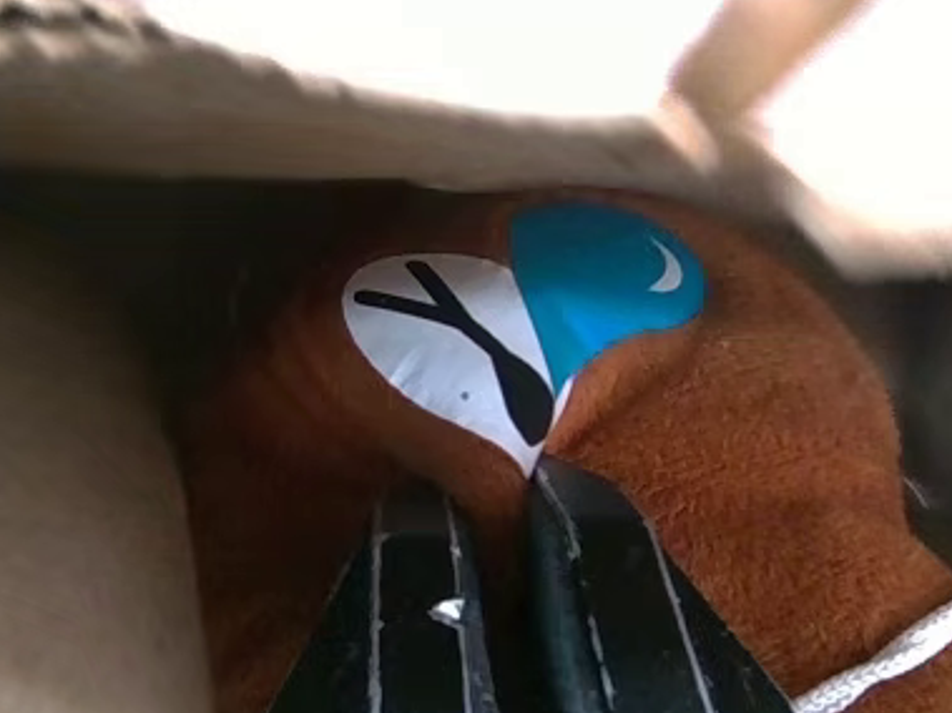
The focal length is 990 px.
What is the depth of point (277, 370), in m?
0.097
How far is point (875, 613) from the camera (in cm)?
9.2
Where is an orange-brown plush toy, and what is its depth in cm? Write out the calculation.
Location: (621, 337)
Endpoints: (192, 497), (890, 414)
Span in the image = √((890 − 192)² + (497 − 414)²) = 703 px
True span ≈ 7.4 cm
Distance = focal length × true span / span in the image = 990 × 7.4 / 703 = 10.4 cm
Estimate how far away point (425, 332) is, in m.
0.096
